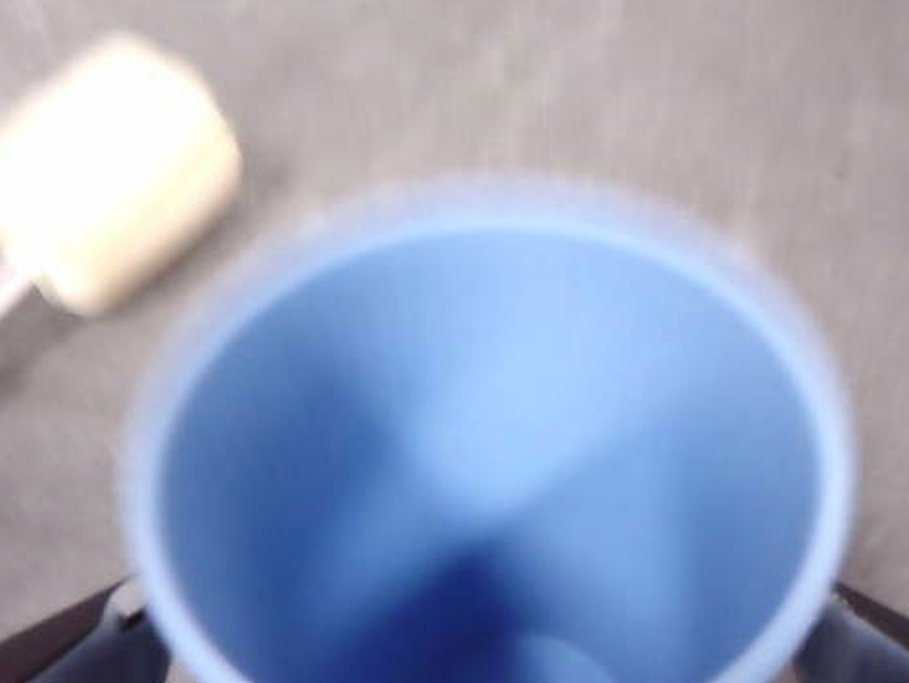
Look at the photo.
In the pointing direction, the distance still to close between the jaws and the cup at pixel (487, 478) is 0.029 m.
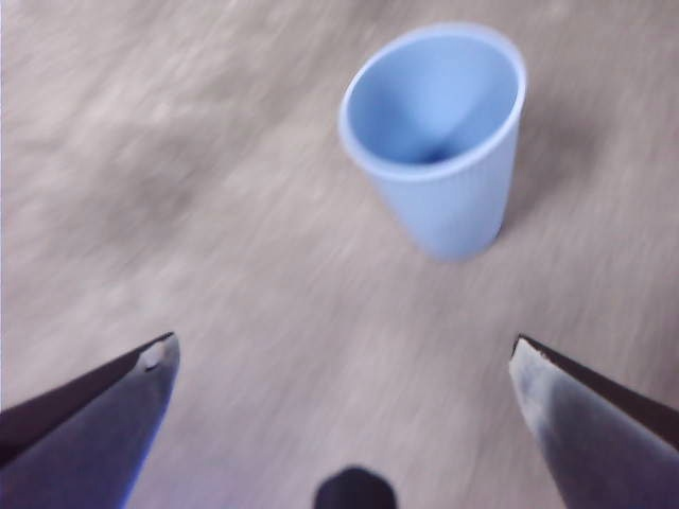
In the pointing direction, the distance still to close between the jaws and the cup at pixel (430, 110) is 0.163 m.
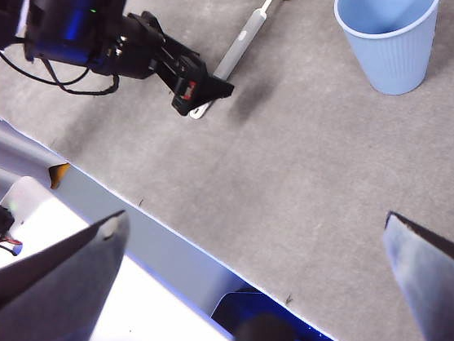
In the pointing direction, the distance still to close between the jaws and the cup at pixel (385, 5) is 0.259 m.
